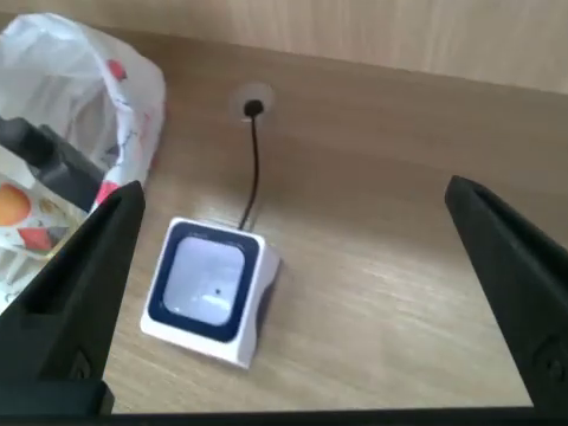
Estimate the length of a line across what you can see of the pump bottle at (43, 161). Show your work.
True size ≈ 4.6 cm
Opposite edges: (33, 175), (62, 139)
Apparent size = √((62 − 33)² + (175 − 139)²) = 46 px
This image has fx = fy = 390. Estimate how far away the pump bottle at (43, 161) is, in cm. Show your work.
Depth = focal length × true size / apparent size = 390 × 4.6 / 46 = 39.0 cm
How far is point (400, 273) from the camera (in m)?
0.36
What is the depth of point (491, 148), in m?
0.40
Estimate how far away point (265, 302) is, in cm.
37.3
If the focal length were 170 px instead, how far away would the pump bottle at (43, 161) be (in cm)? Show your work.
Depth = focal length × true size / apparent size = 170 × 4.6 / 46 = 17.0 cm
